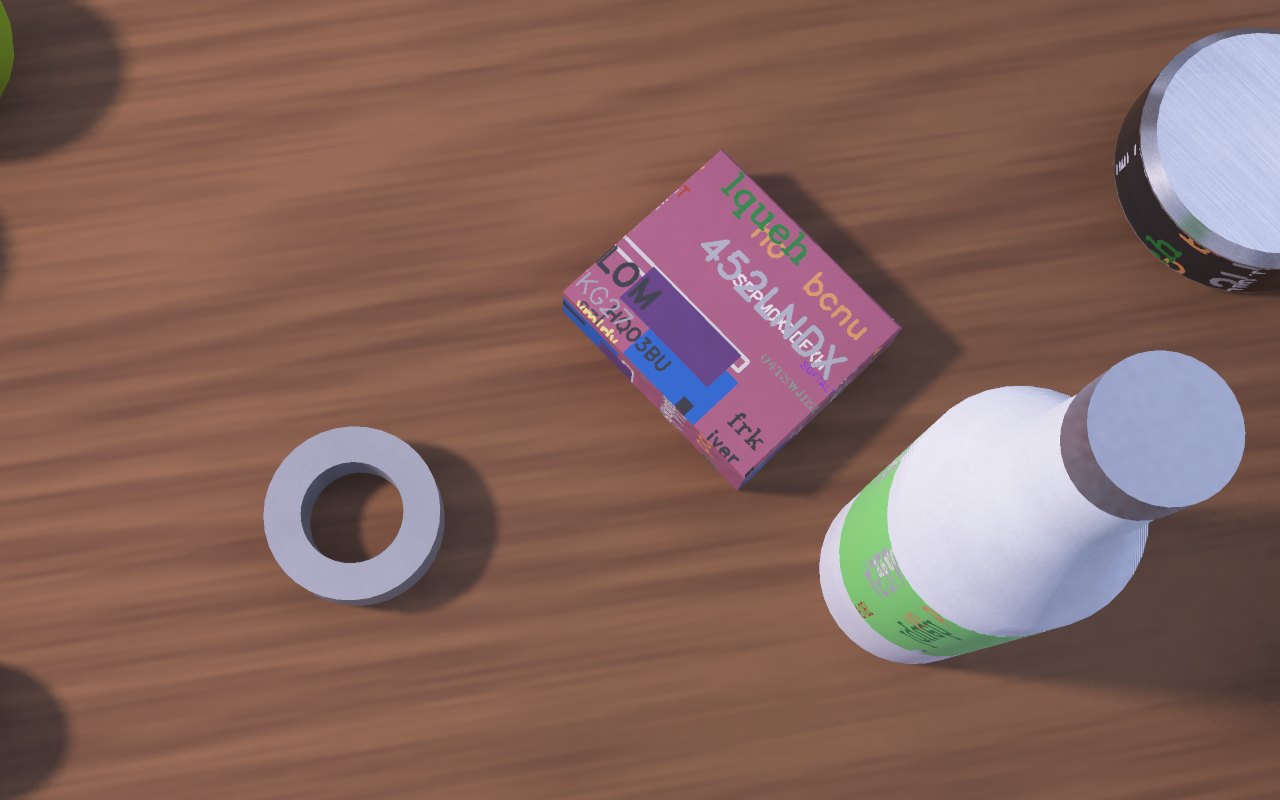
<question>Straight-line distance, the box at <729, 318> to the bottle at <1026, 508>, in inches? Roughly is fine. Digits only.</question>
<answer>7</answer>
<question>Point <188, 129> from point <698, 112>, distance, in inches? Roughly is fine. Digits only.</question>
<answer>7</answer>
<question>Camera distance of the bottle at <1026, 508>, in inches? Roughly is fine. Digits only.</question>
<answer>14</answer>
<question>Okay, how far behind point <965, 638> does point <782, 239> sit, in inches? Roughly is fine. Digits only.</question>
<answer>4</answer>
<question>Report the depth value at the box at <729, 318>. Use inches. Roughly is fine. Digits only.</question>
<answer>20</answer>
